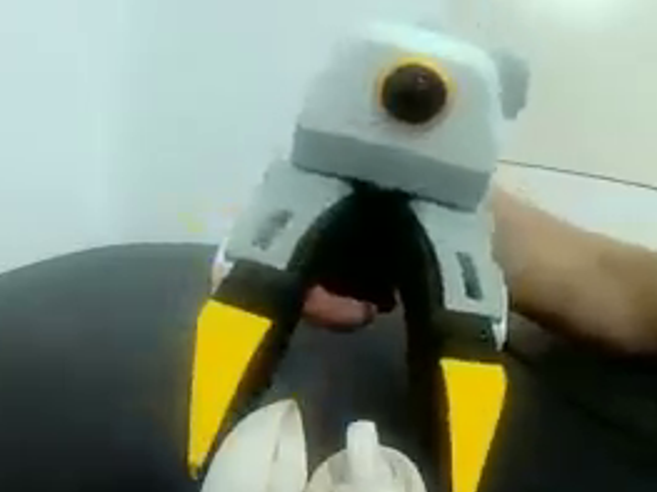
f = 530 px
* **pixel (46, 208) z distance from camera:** 0.674 meters.
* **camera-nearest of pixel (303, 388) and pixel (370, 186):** Pixel (370, 186).
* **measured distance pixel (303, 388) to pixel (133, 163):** 0.678 meters.
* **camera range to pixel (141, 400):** 0.233 meters.
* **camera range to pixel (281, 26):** 0.745 meters.
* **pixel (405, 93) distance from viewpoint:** 0.179 meters.
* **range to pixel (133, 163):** 0.821 meters.
